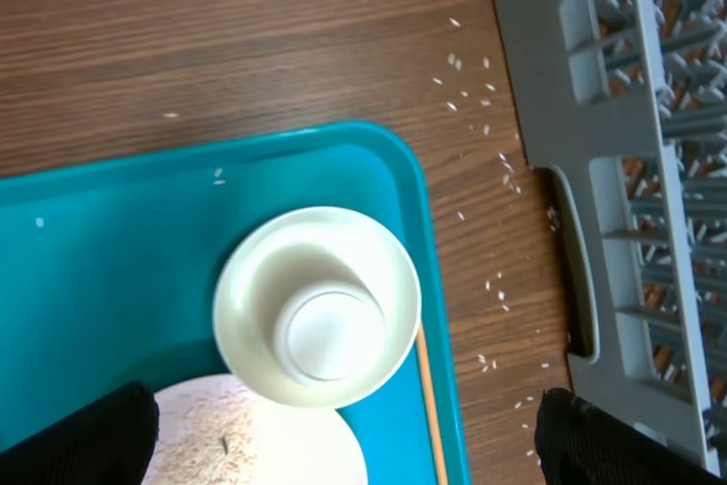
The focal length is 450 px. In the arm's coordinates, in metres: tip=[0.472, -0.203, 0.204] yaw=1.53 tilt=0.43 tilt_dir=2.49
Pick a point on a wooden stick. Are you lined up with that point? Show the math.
Wooden stick: at (440, 454)
Spot straight below the gripper: (279, 288)
Gap right in the image ≈ 0.128 m
Gap up in the image ≈ -0.146 m
Image right, in the arm's axes = (cos(yaw), sin(yaw)) = (cos(1.53), sin(1.53)) = (0.041, 0.999)
Image up, in the arm's axes = (-sin(yaw), cos(yaw)) = (-0.999, 0.041)
Move = gap right · image right + gap up · image up = 0.128 · (0.041, 0.999) + (-0.146) · (-0.999, 0.041) = (0.151, 0.122) m
New position = tip + move = (0.472, -0.203) + (0.151, 0.122) = (0.623, -0.081) m
Distance to move = √(0.151² + 0.122²) = 0.194 m
Lined up (within 0.02 m)? 0.194 ≥ 0.02, so no
